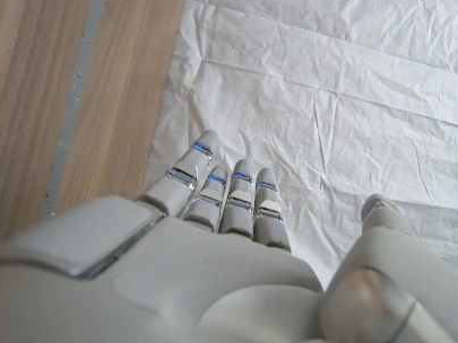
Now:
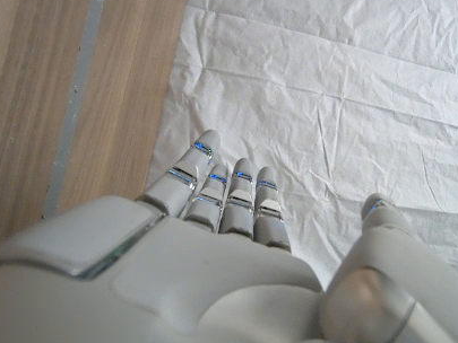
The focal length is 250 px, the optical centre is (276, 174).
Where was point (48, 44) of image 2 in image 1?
[54, 29]
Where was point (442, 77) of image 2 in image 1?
[437, 74]
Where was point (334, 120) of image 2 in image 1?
[330, 114]
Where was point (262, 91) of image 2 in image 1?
[260, 85]
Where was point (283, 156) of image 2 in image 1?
[279, 148]
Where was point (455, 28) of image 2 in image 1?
[450, 26]
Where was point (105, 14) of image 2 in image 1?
[108, 3]
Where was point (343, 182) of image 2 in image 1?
[338, 175]
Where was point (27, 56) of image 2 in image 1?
[35, 40]
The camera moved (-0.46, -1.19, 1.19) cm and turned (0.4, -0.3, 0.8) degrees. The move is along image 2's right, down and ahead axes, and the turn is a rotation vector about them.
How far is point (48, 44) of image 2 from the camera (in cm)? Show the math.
Match in image 1: (54, 29)
Lens distortion: small, but non-square pixels can throw off triangulation
Estimated depth ≈ 18.4 cm
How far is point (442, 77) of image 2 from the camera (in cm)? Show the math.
Match in image 1: (437, 74)
Lens distortion: small, but non-square pixels can throw off triangulation
Estimated depth ≈ 59.4 cm
